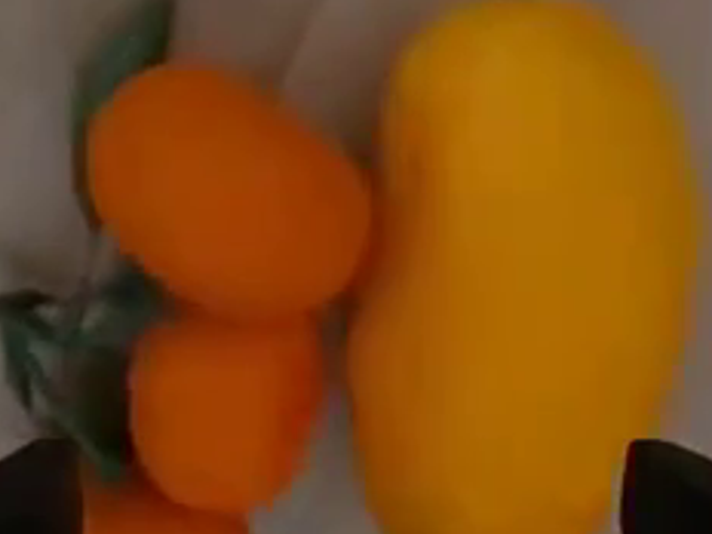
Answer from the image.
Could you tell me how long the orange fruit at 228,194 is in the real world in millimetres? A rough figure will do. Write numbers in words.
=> Forty-seven millimetres
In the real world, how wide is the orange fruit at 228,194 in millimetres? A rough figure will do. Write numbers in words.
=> Thirty-three millimetres
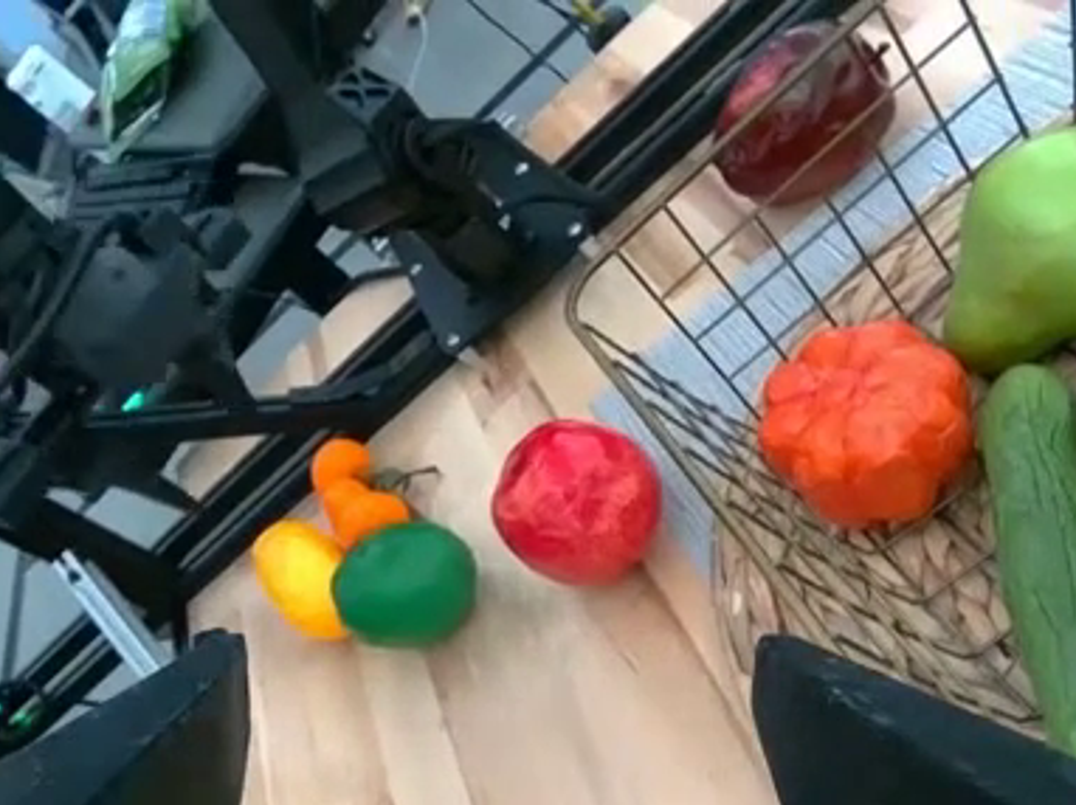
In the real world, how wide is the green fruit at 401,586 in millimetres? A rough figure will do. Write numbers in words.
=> Seventy-nine millimetres
